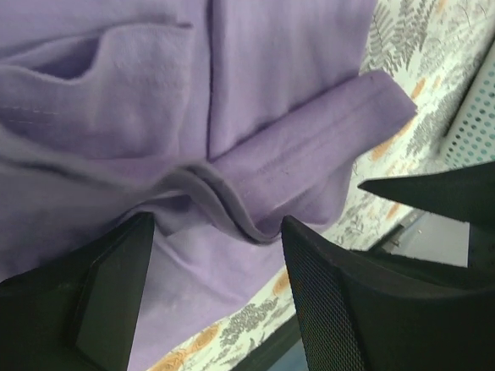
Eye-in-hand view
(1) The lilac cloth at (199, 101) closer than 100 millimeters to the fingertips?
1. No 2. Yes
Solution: 2.
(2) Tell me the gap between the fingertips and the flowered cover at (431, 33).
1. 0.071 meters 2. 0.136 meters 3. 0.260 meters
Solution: 3.
